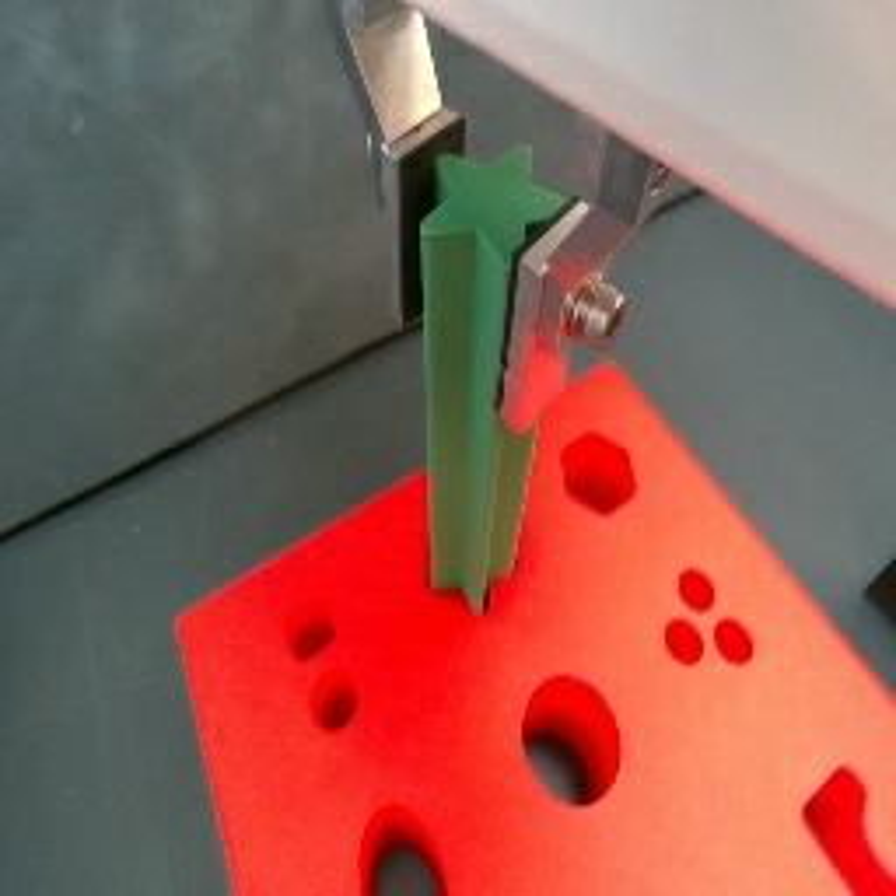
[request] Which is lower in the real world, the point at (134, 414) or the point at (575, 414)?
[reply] point at (134, 414)
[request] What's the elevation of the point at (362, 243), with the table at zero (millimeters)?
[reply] 44
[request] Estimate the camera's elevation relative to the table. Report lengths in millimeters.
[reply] 254
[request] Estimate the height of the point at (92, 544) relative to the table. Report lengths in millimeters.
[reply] 0
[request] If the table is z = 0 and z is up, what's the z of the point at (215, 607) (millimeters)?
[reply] 49
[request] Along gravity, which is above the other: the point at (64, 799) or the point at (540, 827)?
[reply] point at (540, 827)
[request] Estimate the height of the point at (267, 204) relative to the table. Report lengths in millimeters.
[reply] 70
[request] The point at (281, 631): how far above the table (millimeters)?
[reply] 49
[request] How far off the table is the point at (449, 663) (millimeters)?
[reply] 50
